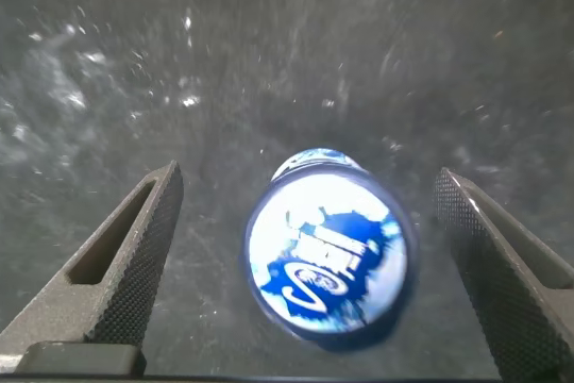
Prompt: For a 3 cm opening, is the dark blue jar seen at <330, 244> narrow enough? True or false?
Response: False.

